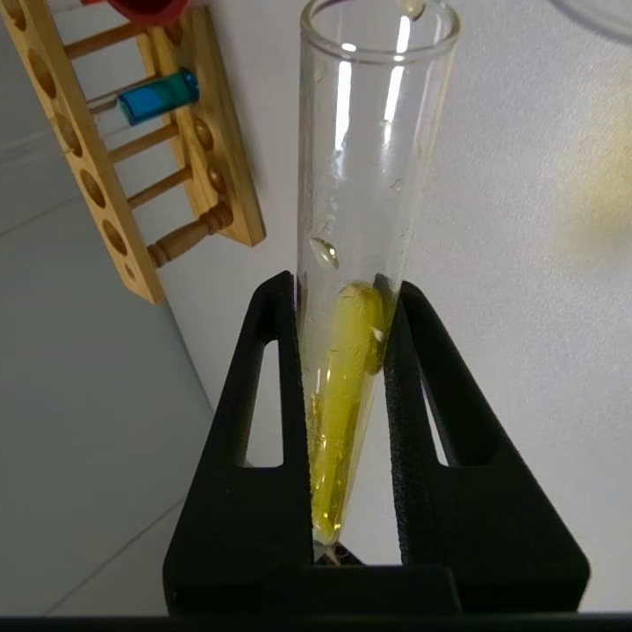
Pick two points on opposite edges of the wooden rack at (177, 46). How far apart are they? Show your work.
Real size ≈ 9.3 cm
Opposite edges: (66, 157), (227, 84)
Apparent size = √((227 − 66)² + (157 − 84)²) = 177 px
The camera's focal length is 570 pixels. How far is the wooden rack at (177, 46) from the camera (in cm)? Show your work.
Distance = focal length × real size / apparent size = 570 × 9.3 / 177 = 29.9 cm
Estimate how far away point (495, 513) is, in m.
0.074
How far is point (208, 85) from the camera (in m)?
0.301
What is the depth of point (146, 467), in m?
0.681
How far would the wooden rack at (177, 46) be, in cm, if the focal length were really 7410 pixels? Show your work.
Distance = focal length × real size / apparent size = 7410 × 9.3 / 177 = 389.3 cm
